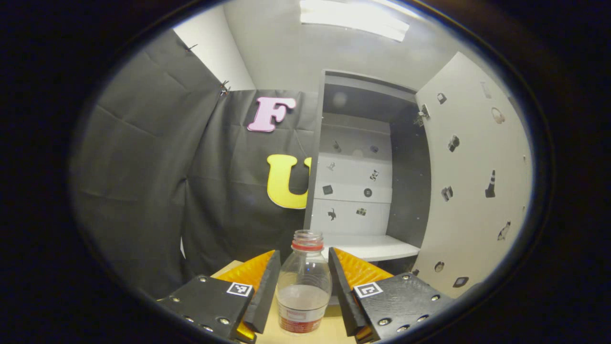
the cabinet at 363,190 depth estimate (m) ... 0.633
the bottle at 304,281 depth estimate (m) ... 0.102
the spot at pixel 193,163 depth estimate (m) ... 0.817
the spot at pixel 425,137 depth estimate (m) ... 0.390
the spot at pixel 196,121 depth estimate (m) ... 0.812
the spot at pixel 331,189 depth estimate (m) ... 0.640
the spot at pixel 390,239 z distance from camera (m) ... 0.496
